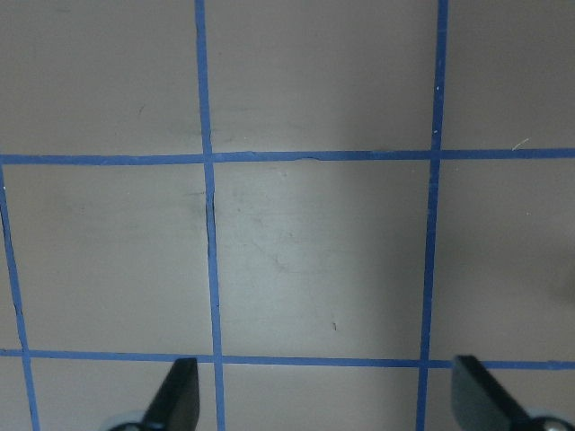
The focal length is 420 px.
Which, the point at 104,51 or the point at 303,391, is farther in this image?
the point at 303,391

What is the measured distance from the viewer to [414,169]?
1.436 feet

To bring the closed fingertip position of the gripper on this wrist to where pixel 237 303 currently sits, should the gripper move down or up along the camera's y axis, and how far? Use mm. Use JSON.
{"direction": "down", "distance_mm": 45}

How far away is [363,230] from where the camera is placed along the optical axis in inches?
17.87

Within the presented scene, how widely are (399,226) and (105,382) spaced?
0.402 m

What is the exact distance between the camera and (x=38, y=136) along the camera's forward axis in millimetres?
457

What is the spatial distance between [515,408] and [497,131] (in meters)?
0.374

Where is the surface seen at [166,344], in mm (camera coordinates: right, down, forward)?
(-149, 155, 496)

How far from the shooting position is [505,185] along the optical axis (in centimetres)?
43.5

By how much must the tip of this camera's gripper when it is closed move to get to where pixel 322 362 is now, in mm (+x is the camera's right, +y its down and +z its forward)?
(25, 114, 327)

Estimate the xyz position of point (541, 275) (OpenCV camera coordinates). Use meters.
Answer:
(0.271, 0.066, 0.450)

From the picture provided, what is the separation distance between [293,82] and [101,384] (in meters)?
0.428

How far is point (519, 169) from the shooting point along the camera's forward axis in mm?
431

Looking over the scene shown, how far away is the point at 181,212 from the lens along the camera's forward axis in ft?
1.520

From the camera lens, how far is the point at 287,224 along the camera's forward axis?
45.8 cm

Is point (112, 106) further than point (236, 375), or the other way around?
point (236, 375)

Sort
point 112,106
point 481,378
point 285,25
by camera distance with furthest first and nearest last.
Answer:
point 112,106 → point 285,25 → point 481,378

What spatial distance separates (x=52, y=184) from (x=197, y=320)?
224mm

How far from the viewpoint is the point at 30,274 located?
0.490 metres

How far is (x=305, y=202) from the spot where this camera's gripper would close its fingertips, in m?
0.301

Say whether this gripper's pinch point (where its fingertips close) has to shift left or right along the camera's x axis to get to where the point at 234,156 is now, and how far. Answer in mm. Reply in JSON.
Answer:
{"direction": "left", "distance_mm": 74}

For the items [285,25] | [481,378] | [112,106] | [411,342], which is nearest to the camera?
[481,378]

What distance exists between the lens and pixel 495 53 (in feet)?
1.347

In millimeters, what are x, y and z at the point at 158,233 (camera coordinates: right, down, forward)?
(-150, 22, 470)

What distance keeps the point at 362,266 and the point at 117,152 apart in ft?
0.977

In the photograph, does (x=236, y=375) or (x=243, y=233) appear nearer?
(x=243, y=233)

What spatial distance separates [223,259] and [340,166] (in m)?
0.167
